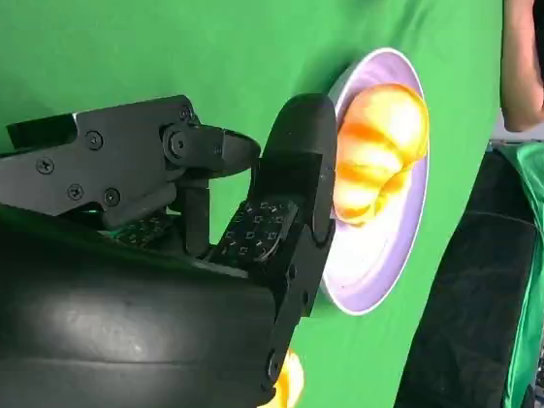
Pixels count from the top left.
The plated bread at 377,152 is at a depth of 222 millimeters.
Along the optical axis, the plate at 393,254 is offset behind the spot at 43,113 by 198 millimeters.
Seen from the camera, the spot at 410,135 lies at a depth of 227 millimeters.
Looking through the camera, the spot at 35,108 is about 121 millimeters away.
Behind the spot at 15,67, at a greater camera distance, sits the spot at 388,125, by 105 millimeters.
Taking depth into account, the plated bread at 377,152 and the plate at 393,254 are 130 millimeters apart.
